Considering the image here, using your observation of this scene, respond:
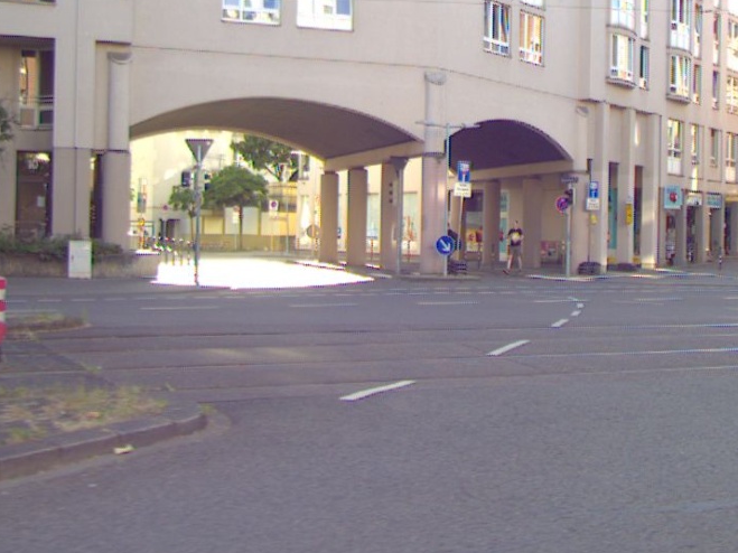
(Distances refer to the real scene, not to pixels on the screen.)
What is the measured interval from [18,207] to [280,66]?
35.5ft

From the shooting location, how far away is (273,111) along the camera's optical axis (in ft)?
135

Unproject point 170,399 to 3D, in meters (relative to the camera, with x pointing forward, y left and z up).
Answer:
(7.90, 1.40, -0.83)

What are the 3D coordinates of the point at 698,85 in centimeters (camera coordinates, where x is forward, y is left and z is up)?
(5170, -1570, 877)

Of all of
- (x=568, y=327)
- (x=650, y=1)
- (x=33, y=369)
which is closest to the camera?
(x=33, y=369)

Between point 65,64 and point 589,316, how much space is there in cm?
1990

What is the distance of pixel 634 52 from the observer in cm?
4600

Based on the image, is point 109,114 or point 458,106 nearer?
point 109,114

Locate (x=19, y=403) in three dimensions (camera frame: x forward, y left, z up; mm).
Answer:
(7695, 2396, -831)

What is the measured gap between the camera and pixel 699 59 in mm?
51703

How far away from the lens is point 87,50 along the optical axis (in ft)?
104

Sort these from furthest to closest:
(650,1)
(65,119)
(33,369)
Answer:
(650,1)
(65,119)
(33,369)

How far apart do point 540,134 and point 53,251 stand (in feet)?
67.0

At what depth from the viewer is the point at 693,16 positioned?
51186 mm

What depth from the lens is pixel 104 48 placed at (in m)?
32.0

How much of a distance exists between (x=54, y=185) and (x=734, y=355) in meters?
23.6

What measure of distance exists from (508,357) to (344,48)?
955 inches

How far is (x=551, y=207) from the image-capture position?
51444 millimetres

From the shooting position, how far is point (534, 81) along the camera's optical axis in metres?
40.6

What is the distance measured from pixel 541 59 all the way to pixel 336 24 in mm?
10011

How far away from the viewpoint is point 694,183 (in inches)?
2043

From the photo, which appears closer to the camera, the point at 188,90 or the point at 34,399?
the point at 34,399

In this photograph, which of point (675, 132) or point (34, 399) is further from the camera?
point (675, 132)
